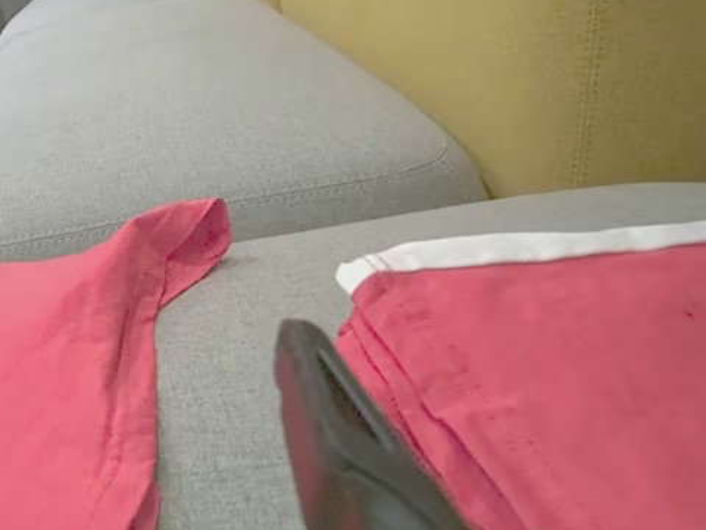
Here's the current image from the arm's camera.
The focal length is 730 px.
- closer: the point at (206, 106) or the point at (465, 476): the point at (465, 476)
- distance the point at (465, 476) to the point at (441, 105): 58 cm
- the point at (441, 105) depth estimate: 76 cm
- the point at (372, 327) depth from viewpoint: 25 cm
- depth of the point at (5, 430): 24 cm
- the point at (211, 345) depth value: 31 cm
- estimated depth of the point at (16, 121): 73 cm
